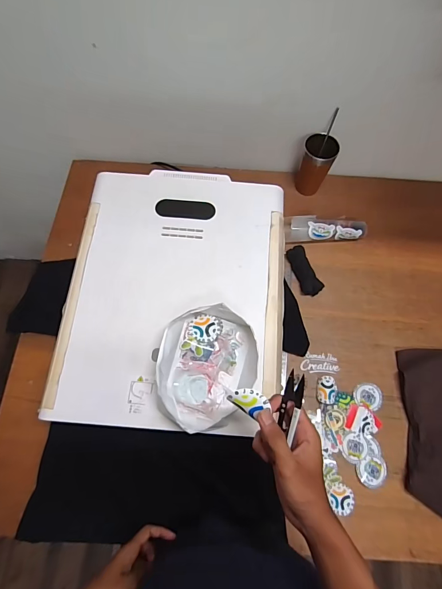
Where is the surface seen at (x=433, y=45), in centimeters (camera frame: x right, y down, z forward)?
(45.6, -53.6, 71.2)

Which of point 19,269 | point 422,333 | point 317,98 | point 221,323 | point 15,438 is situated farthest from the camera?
point 19,269

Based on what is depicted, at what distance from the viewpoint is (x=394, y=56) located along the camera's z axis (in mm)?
757

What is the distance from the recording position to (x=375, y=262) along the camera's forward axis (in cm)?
83.8

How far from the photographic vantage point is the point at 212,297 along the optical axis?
0.62 meters

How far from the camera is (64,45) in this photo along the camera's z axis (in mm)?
1475

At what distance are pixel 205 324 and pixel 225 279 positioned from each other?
0.10 m

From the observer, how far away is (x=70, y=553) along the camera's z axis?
1.26 m

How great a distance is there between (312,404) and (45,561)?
1.25 meters

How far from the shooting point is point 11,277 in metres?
1.69

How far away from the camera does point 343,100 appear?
85.2 centimetres

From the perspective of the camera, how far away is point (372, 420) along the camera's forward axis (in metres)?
0.71

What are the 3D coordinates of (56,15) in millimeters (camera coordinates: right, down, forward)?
(-691, -1173, 1391)

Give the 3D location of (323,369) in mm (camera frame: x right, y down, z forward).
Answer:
(232, 169, 751)

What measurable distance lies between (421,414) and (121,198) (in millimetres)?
778

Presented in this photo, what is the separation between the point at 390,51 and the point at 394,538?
1033 mm

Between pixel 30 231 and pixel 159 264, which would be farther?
pixel 30 231

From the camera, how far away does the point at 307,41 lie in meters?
0.81

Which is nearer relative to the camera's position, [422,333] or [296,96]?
[422,333]

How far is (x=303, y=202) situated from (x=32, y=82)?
4.988ft

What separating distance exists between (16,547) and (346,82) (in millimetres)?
1897

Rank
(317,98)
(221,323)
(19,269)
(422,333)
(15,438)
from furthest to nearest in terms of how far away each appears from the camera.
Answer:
(19,269) > (317,98) > (422,333) > (15,438) > (221,323)

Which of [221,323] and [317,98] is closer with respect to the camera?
[221,323]
